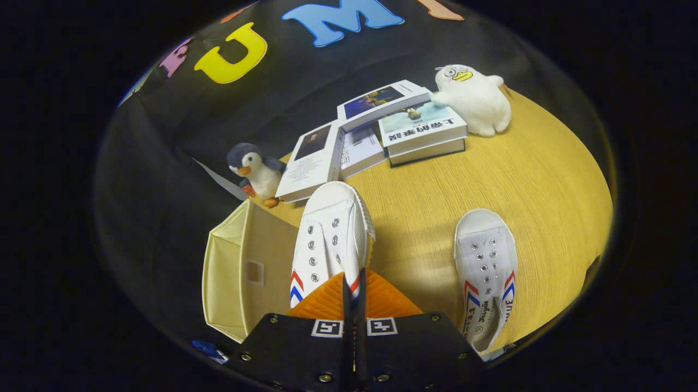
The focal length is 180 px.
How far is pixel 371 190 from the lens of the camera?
1.187 feet

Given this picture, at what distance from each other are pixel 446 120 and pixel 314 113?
54.2 centimetres

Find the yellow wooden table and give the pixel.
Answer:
(534,185)

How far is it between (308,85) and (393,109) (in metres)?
0.401

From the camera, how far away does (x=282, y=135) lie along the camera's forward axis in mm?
699

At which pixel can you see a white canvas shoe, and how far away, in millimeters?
[330,234], 150 millimeters

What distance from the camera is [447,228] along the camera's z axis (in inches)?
9.70

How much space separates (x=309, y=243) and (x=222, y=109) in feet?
2.734

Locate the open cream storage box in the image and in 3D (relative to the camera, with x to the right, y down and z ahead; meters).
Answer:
[240,272], at (-0.144, 0.101, 0.177)

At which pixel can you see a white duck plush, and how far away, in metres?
(474, 98), 0.223 metres

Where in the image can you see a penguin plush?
(256,171)

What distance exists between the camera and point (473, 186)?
256 mm

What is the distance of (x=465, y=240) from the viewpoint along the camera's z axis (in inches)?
7.44

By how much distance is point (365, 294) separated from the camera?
0.098m

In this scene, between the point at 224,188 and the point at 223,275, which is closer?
the point at 223,275

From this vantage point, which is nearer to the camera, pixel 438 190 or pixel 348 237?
pixel 348 237

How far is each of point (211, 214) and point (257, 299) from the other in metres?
0.915

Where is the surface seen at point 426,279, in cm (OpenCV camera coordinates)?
(10.6, 12.7, 22.4)

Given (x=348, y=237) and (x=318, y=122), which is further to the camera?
(x=318, y=122)

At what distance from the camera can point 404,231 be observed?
0.923 ft

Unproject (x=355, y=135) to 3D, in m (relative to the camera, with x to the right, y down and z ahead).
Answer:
(0.005, -0.209, 0.454)

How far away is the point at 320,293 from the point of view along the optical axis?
10.1cm
